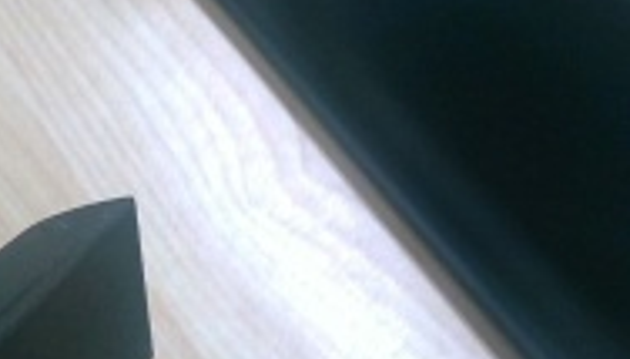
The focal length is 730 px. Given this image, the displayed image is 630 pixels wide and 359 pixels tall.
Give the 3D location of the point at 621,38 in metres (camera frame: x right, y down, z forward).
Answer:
(0.142, -0.065, 0.321)

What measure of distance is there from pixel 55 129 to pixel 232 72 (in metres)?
0.077

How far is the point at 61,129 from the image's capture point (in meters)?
0.321

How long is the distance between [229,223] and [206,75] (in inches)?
2.83

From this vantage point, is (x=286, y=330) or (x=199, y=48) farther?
(x=199, y=48)

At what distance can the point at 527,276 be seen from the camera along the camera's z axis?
273 mm

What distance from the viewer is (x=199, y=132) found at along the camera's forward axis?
1.036 ft

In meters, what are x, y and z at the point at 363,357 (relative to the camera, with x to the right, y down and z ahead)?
(0.019, 0.065, 0.268)

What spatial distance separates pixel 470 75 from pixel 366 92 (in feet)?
0.153

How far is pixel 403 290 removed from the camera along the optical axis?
0.279 m

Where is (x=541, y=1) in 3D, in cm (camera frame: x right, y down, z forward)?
(10.7, -8.4, 33.2)

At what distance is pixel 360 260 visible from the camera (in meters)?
0.285

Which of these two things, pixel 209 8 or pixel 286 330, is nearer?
pixel 286 330

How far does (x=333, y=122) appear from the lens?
0.306 m

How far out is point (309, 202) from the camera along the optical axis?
11.72 inches

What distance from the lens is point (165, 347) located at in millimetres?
275

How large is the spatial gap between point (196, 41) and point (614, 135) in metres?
0.190

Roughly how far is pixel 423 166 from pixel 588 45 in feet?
0.330

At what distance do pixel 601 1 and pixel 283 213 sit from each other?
18.1cm

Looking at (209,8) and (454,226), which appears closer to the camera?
(454,226)

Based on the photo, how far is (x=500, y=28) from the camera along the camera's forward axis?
326mm
